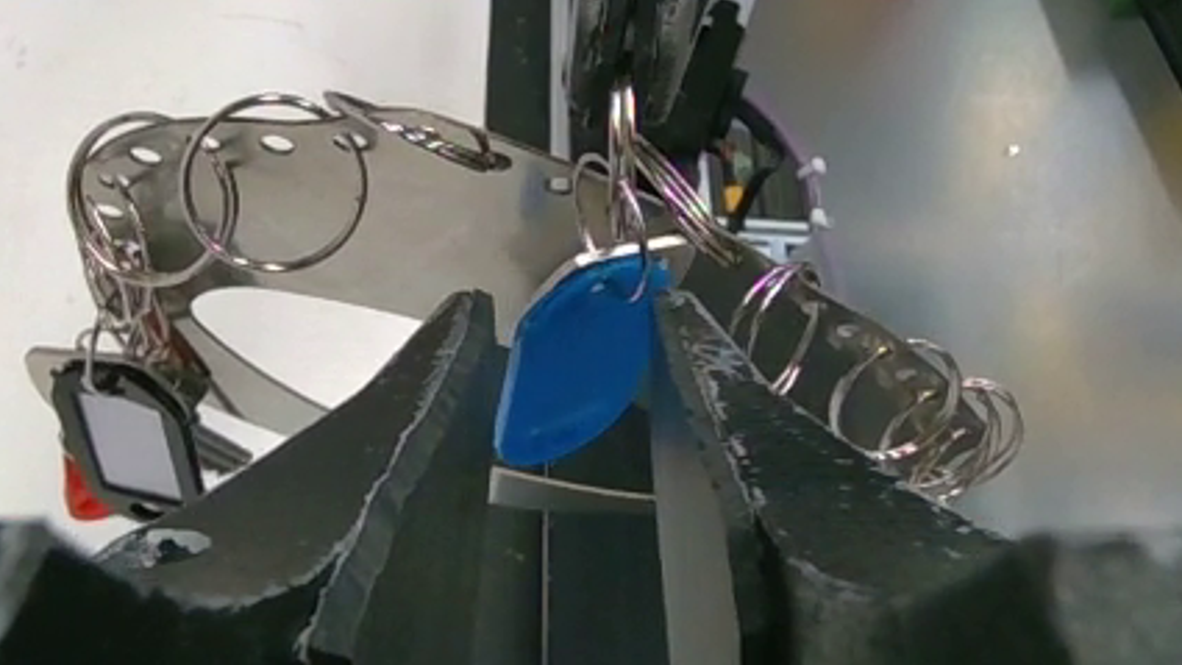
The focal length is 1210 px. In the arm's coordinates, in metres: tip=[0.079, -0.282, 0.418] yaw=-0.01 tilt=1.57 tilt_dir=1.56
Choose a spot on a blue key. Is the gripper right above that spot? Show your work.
Blue key: at (588, 326)
Spot straight below the gripper: (567, 373)
Gap right in the picture ~ 0.002 m
Gap up in the picture ~ 0.006 m
Picture right, in the arm's axes = (cos(yaw), sin(yaw)) = (cos(-0.01), sin(-0.01)) = (1.000, -0.010)
Picture up, in the arm's axes = (-sin(yaw), cos(yaw)) = (0.010, 1.000)
Move = gap right * picture right + gap up * picture up = 0.002 * (1.000, -0.010) + 0.006 * (0.010, 1.000) = (0.002, 0.006) m
Target = tip + move = (0.079, -0.282) + (0.002, 0.006) = (0.081, -0.276) m
Length of the move = sqrt(0.002**2 + 0.006**2) = 0.006 m
Lined up (within 0.02 m)? 0.006 < 0.02, so yes
